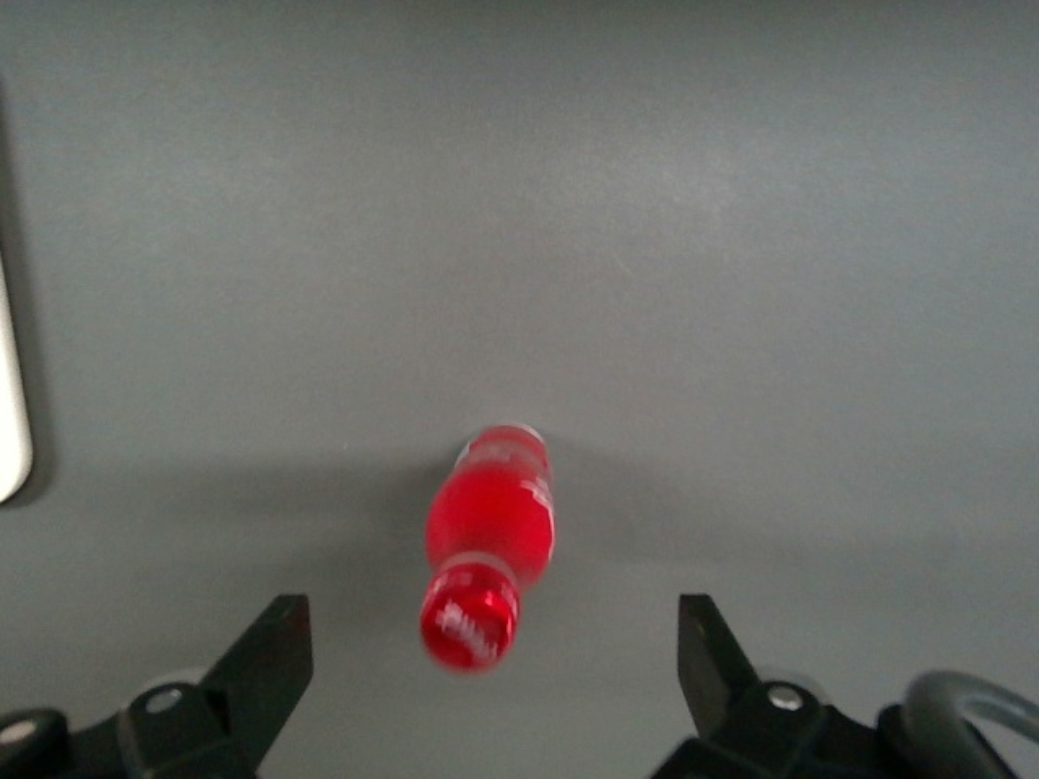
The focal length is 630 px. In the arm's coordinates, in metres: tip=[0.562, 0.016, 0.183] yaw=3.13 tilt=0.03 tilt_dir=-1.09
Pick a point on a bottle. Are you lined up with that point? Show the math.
Bottle: pixel (489, 526)
Spot straight below the gripper: (489, 592)
Offset right in the picture ~ -0.004 m
Offset up in the picture ~ 0.003 m
Picture right, in the arm's axes = (cos(yaw), sin(yaw)) = (cos(3.13), sin(3.13)) = (-1.000, 0.012)
Picture up, in the arm's axes = (-sin(yaw), cos(yaw)) = (-0.012, -1.000)
Move = offset right * picture right + offset up * picture up = -0.004 * (-1.000, 0.012) + 0.003 * (-0.012, -1.000) = (0.004, -0.003) m
Target = tip + move = (0.562, 0.016) + (0.004, -0.003) = (0.566, 0.013) m
Distance to move = sqrt(0.004**2 + (-0.003)**2) = 0.005 m
Lined up (within 0.02 m)? 0.005 < 0.02, so yes
